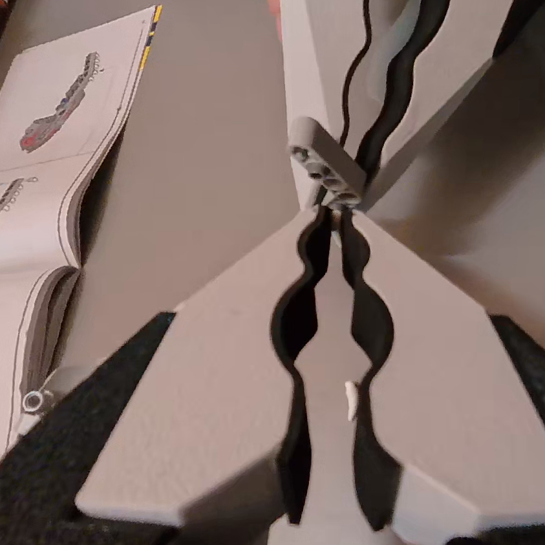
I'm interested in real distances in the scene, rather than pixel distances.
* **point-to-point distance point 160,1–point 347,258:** 12 inches
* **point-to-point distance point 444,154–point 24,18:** 15 inches
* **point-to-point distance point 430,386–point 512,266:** 4 inches
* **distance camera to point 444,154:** 8 inches
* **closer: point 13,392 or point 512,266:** point 512,266
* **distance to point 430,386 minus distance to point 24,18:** -14 inches
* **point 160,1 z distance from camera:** 14 inches
